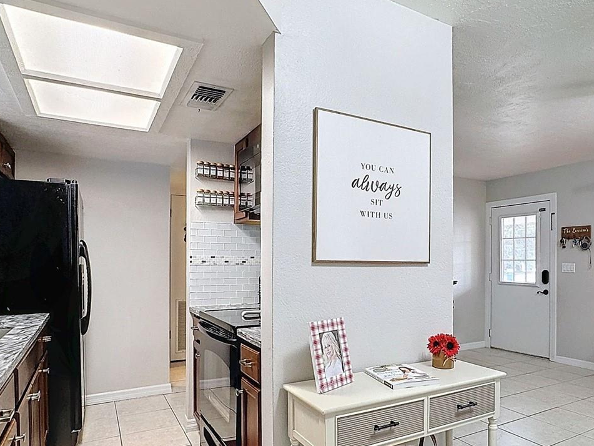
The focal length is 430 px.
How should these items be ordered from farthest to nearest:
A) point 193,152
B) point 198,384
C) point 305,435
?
point 193,152, point 198,384, point 305,435

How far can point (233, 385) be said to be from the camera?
2223 mm

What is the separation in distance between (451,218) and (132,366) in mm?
3351

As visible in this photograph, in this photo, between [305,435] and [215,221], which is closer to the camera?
[305,435]

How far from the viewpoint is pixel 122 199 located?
13.9 feet

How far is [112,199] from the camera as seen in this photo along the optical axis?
165 inches

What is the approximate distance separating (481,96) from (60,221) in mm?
3047

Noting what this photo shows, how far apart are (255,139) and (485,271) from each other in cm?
456

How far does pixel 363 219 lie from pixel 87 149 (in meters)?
2.86

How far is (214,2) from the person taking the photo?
1.71m

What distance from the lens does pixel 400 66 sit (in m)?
2.10

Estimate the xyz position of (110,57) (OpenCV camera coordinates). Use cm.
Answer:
(-94, -83, 237)

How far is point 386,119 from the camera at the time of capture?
2.04 metres

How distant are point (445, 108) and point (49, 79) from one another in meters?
2.00

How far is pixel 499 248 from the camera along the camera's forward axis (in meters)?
5.99

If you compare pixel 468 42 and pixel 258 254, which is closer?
pixel 468 42

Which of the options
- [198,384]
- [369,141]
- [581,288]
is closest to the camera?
[369,141]

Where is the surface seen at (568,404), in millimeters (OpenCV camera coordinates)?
(2429, 1621, 3503)

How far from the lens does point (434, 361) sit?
1887 mm

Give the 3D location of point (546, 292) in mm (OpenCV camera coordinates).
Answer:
(3259, 910, 5249)

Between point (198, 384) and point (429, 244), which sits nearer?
point (429, 244)

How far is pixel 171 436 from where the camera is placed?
3.10 m

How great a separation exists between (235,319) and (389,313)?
105cm
